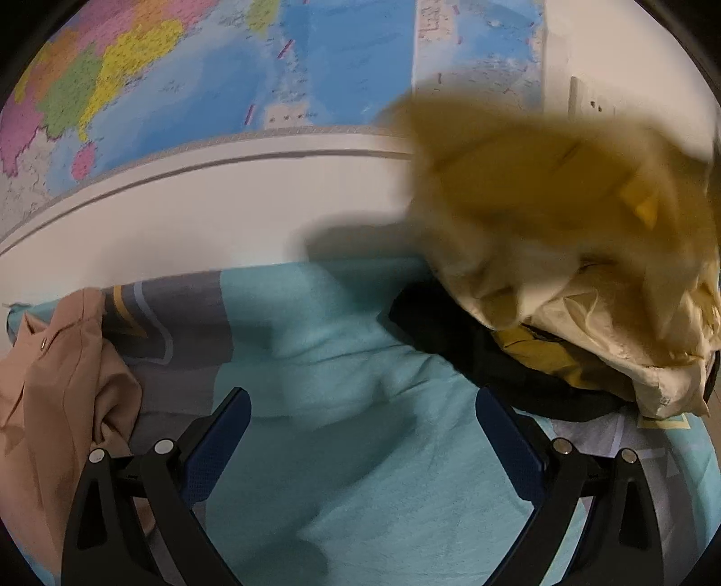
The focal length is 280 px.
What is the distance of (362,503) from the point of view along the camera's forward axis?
13.8 cm

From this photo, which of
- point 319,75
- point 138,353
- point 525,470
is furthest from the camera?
point 138,353

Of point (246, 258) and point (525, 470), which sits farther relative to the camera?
point (246, 258)

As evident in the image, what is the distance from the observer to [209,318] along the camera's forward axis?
230 mm

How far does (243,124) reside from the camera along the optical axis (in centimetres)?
15.9

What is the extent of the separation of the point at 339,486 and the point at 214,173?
239 mm

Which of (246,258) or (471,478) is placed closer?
(471,478)

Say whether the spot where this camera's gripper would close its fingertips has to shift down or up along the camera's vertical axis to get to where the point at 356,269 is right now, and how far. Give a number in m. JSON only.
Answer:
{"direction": "up", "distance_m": 0.071}

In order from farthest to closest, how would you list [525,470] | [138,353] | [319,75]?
[138,353]
[319,75]
[525,470]

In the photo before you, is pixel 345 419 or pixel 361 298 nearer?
pixel 345 419

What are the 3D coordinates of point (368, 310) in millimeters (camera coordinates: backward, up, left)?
(-257, 0, -8)

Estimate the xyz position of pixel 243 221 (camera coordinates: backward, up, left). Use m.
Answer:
(-0.209, 0.074, 0.097)

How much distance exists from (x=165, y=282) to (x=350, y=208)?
18.4 cm

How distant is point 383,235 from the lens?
0.242m

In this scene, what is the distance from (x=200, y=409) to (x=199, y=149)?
7.74 inches

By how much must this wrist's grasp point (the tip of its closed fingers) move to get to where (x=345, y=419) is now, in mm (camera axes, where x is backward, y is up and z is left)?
(-52, -41, 10)

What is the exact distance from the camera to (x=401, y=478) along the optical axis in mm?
151

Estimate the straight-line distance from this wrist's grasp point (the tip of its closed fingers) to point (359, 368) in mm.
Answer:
87

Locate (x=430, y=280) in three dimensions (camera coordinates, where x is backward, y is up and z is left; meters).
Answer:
(-0.258, 0.028, -0.066)

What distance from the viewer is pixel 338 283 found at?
24.8 cm

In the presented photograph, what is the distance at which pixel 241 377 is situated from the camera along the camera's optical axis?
202 mm

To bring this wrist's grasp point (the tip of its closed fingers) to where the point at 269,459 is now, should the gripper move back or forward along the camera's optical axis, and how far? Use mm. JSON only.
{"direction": "forward", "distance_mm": 24}

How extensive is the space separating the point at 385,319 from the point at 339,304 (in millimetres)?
43

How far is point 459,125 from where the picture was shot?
0.174 meters

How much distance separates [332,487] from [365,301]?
0.162 meters

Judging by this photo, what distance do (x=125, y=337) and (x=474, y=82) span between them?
1.363 ft

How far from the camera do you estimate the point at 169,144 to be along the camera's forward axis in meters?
0.150
